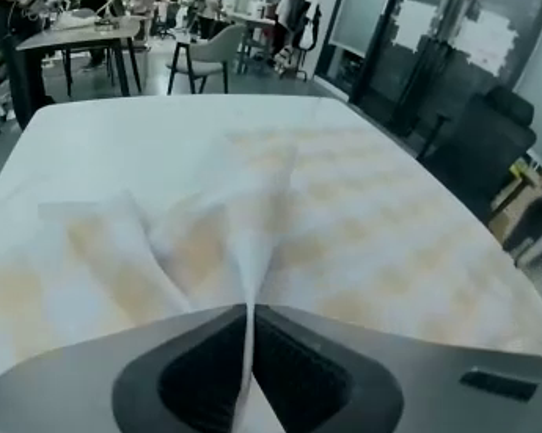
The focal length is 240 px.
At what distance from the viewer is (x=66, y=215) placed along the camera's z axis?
7.61 inches

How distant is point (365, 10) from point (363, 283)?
3.84 m

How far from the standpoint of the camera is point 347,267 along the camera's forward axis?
0.25 metres

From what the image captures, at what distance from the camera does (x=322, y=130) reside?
44.3 cm

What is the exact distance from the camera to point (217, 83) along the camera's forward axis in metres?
2.50

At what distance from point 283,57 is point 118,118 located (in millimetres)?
3773

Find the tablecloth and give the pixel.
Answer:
(253,187)

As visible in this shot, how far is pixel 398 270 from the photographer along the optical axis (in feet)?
0.86

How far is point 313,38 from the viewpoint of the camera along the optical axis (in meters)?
2.74

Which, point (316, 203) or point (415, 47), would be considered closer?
point (316, 203)

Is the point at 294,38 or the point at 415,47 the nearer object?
the point at 415,47

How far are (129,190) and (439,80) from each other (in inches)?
120.54

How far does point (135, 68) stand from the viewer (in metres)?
1.79

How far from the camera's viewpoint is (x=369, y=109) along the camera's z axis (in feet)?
9.76

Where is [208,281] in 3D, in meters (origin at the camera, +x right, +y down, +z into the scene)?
(-0.049, 0.052, 0.182)

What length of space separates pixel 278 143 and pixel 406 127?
9.578ft

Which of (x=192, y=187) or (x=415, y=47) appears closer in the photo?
(x=192, y=187)

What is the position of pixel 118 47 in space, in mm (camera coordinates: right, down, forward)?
(-776, -868, 895)
